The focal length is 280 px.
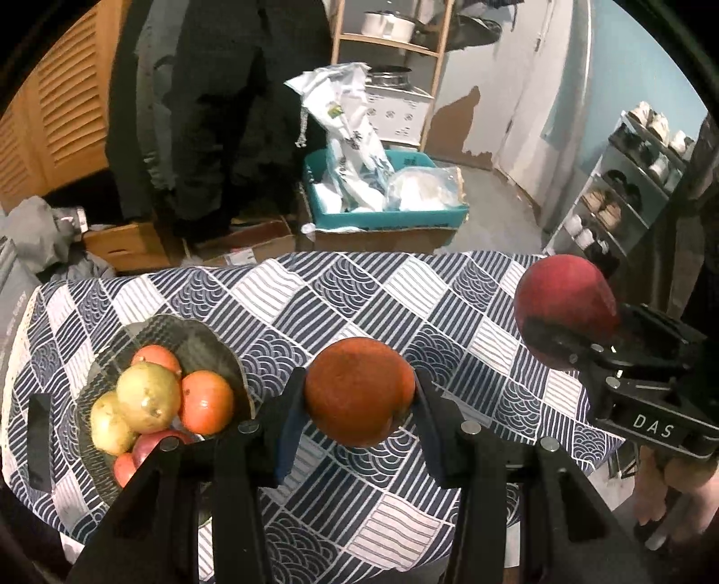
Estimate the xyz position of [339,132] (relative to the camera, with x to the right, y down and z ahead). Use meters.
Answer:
(-0.035, -0.325, 0.454)

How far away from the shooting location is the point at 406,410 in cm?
10.0

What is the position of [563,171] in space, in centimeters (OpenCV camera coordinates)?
(111.7, -71.4, 105.4)

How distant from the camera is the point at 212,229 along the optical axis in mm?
721

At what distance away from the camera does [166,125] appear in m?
0.343

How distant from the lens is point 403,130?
0.664 meters

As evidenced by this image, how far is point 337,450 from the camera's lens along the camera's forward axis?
0.242 m

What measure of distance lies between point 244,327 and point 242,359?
1.58 inches

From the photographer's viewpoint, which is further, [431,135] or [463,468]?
[431,135]

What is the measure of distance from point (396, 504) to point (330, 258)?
1.039 ft

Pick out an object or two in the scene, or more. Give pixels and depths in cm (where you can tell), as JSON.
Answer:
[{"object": "shoe rack", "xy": [629, 189]}, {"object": "teal crate", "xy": [387, 216], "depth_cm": 52.6}, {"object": "patterned tablecloth", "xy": [360, 297], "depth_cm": 36.7}, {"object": "dark glass bowl", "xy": [198, 333]}]

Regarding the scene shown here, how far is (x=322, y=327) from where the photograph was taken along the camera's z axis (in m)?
0.323

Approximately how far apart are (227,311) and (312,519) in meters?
0.256

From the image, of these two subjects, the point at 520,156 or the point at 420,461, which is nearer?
the point at 420,461

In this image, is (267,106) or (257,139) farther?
(257,139)

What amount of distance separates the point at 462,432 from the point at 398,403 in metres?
0.031

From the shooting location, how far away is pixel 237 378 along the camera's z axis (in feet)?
0.819

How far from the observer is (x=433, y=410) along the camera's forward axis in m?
0.084
